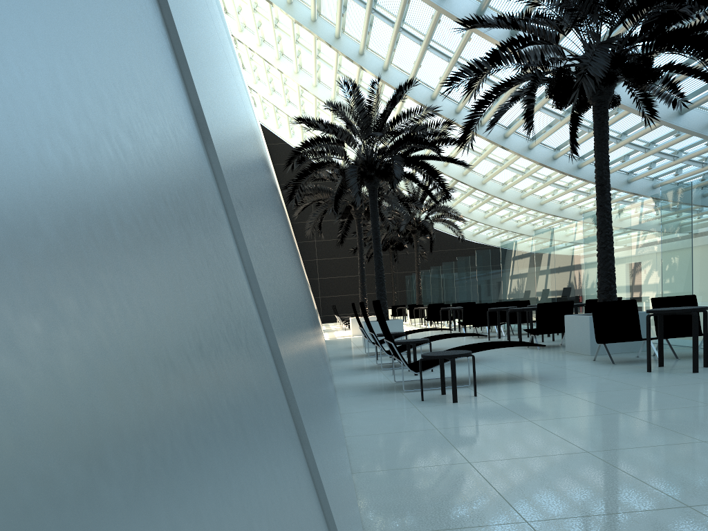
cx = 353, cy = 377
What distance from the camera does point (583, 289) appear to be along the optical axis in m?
13.8

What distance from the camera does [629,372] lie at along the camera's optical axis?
7674 mm

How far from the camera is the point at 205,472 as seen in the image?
0.52 metres

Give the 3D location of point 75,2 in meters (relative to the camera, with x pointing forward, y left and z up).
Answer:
(0.58, 0.27, 0.36)

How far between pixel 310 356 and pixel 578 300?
12.3 metres

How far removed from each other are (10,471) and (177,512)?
0.62ft

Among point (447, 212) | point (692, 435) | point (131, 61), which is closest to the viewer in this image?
point (131, 61)

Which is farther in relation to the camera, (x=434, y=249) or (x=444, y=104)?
(x=434, y=249)

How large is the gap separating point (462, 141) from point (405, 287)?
29598mm

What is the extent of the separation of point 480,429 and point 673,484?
1.87m

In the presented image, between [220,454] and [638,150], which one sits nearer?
[220,454]

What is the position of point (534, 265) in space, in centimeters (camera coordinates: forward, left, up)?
(1677, -501, 311)

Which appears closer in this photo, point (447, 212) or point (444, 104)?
point (444, 104)

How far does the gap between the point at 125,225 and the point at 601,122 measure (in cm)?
1109

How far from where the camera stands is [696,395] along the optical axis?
5.84 metres

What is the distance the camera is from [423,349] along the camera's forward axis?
13529 mm

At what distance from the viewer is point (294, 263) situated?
23.5ft

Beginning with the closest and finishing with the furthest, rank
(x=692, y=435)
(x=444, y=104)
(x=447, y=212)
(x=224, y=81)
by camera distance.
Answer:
(x=224, y=81)
(x=692, y=435)
(x=444, y=104)
(x=447, y=212)

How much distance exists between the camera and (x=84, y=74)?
0.53 meters

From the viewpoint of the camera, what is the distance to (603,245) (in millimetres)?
10119

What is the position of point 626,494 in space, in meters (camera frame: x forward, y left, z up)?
(3.24, -1.47, -0.63)

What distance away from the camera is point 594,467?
376 centimetres

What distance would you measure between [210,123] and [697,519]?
2.72 m
